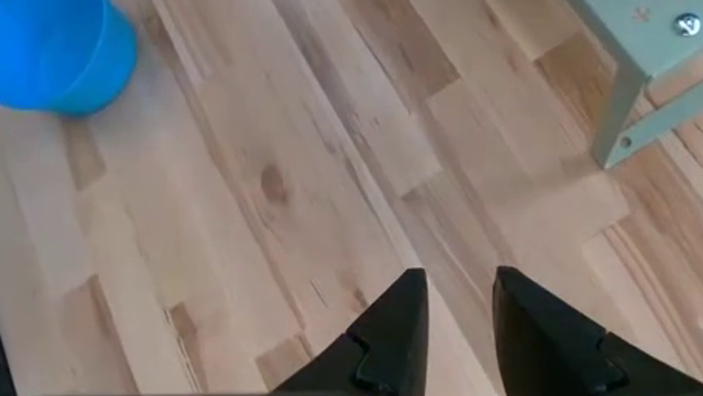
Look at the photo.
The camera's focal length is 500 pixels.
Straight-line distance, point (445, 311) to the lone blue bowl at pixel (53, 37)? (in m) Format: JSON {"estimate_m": 0.405}
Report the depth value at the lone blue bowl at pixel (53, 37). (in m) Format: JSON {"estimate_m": 0.463}
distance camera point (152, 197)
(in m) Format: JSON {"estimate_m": 0.407}
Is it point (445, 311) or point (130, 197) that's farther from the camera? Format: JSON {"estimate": "point (130, 197)"}
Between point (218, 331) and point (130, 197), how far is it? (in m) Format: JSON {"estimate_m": 0.132}
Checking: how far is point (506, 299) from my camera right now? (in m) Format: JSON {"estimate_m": 0.088}
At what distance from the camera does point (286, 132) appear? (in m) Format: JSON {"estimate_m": 0.379}
